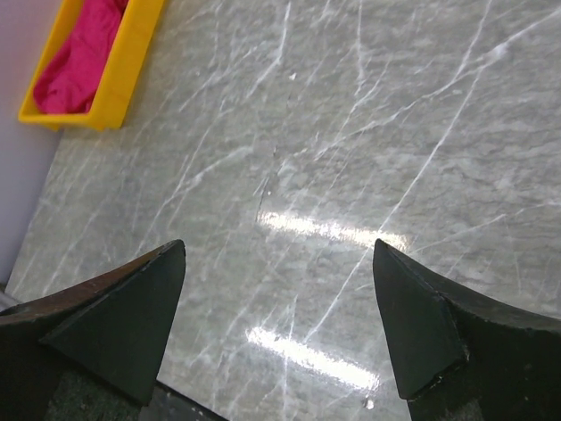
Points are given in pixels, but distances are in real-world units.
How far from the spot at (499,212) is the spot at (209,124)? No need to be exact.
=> ~15 inches
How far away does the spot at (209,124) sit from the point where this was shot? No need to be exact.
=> ~20 inches
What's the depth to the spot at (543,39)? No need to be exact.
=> ~13 inches
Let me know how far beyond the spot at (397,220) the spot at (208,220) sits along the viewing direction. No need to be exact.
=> ~5 inches
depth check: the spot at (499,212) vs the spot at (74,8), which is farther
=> The spot at (74,8)
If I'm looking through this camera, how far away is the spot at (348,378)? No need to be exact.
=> ~13 inches
